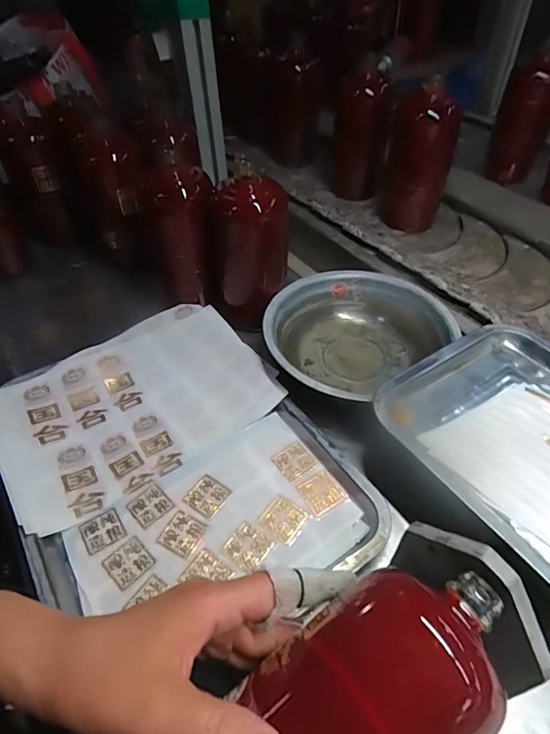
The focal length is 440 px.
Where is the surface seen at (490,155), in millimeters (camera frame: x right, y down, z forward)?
(380, -372, 778)

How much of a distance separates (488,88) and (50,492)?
1.22 meters

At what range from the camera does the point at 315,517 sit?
14.94 inches

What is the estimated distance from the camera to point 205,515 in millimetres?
382

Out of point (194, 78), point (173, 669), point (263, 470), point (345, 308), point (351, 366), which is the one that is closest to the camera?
point (173, 669)

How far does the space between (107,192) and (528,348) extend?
1.903 ft

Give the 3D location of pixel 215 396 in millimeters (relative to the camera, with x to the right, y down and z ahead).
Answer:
(-63, 31, 468)

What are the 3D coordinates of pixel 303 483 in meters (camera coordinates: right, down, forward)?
(0.026, 0.106, 0.402)

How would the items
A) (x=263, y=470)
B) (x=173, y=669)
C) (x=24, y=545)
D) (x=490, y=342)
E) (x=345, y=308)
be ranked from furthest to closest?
(x=345, y=308) > (x=490, y=342) > (x=263, y=470) > (x=24, y=545) > (x=173, y=669)

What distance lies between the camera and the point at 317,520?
377 millimetres

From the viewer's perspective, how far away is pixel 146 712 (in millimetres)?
180

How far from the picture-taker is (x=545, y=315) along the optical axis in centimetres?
53.4

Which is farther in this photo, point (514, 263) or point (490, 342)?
point (514, 263)

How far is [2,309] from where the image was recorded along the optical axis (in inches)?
24.33

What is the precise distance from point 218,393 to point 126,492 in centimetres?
13.4

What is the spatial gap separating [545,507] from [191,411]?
32.1cm

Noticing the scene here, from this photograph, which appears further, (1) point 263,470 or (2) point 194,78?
(2) point 194,78

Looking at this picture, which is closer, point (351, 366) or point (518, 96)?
point (351, 366)

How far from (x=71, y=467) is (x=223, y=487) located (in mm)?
144

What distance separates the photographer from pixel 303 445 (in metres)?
0.42

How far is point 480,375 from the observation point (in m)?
0.43

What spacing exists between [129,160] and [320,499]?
1.509 feet

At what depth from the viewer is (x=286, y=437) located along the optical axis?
0.43 metres
